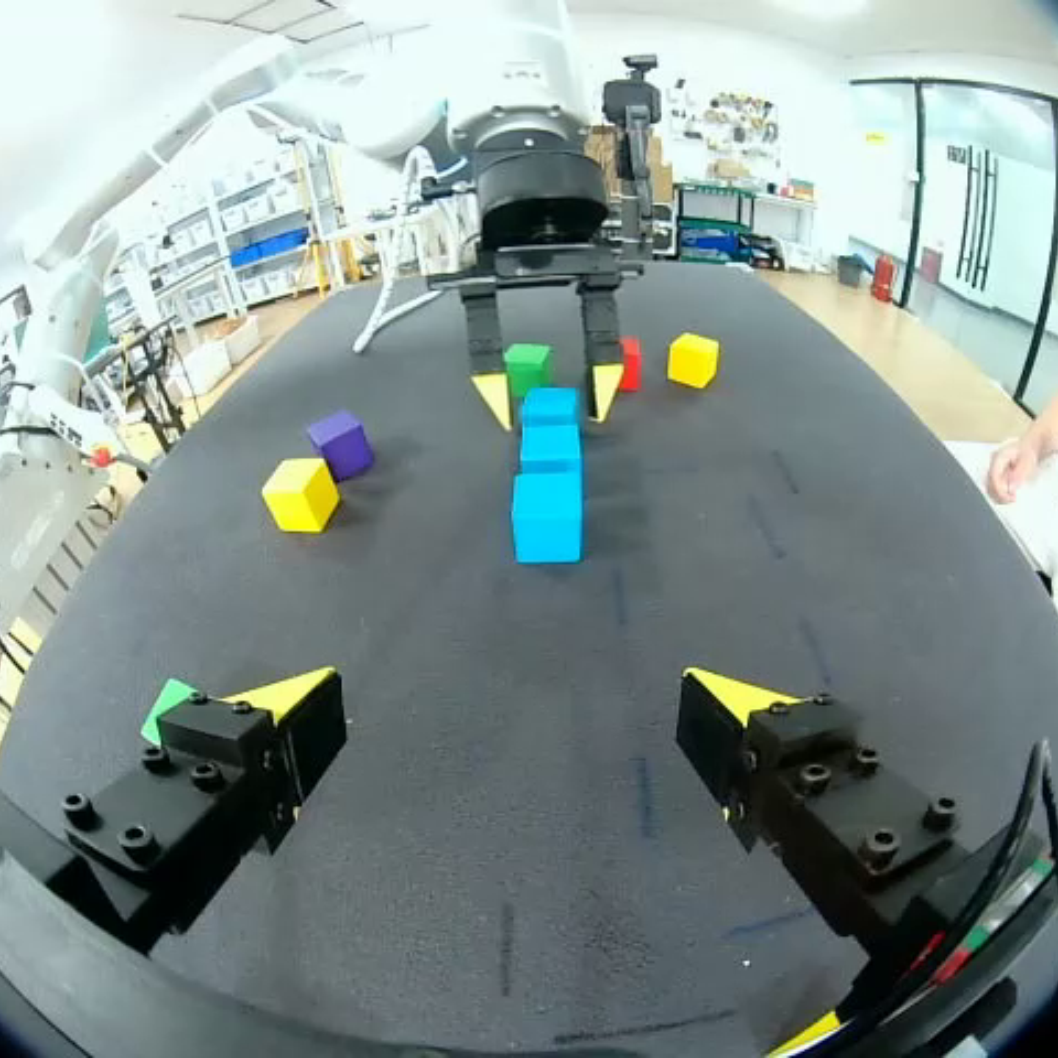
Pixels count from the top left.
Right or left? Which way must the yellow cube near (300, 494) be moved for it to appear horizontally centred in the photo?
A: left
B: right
B
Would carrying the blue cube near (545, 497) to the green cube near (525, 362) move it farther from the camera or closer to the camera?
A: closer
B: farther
B
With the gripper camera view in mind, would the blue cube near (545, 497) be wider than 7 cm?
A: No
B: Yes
A
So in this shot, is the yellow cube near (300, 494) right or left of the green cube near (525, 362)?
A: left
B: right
A
